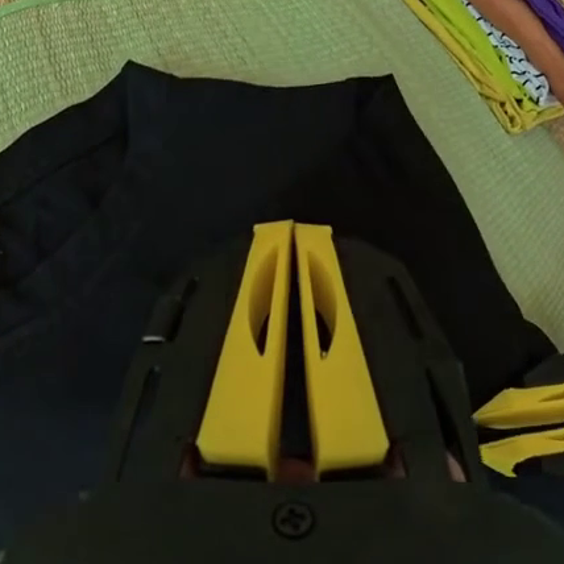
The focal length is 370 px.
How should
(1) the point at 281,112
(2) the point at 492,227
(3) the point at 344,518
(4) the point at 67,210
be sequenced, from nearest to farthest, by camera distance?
(3) the point at 344,518 < (4) the point at 67,210 < (1) the point at 281,112 < (2) the point at 492,227

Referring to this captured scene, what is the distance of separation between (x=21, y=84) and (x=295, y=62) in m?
0.224

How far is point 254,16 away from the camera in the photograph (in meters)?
0.287

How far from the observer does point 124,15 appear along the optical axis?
237mm

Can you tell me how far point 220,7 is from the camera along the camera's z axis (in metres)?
0.276

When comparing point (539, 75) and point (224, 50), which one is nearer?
point (224, 50)

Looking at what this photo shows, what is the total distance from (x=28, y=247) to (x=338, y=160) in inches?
8.59

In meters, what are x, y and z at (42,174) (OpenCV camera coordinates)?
(-0.146, -0.061, 0.192)

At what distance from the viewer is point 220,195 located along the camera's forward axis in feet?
0.749

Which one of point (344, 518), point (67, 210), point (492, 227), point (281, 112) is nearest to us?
point (344, 518)

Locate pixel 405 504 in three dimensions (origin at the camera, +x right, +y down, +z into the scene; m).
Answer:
(0.019, 0.036, 0.051)

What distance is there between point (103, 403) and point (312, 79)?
291mm

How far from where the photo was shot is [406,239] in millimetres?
268

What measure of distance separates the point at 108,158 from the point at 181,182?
1.96 inches

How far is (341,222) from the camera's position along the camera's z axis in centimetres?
25.4

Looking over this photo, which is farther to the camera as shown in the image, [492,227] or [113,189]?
[492,227]

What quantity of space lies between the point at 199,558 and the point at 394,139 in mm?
305

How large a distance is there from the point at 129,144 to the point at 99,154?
0.068 feet

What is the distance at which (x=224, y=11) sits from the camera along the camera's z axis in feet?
0.907

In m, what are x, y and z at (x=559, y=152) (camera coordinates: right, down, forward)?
(0.425, -0.188, 0.443)

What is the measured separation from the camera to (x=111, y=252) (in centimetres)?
19.9

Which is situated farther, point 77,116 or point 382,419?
point 77,116

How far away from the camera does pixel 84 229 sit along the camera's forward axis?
19.5 centimetres
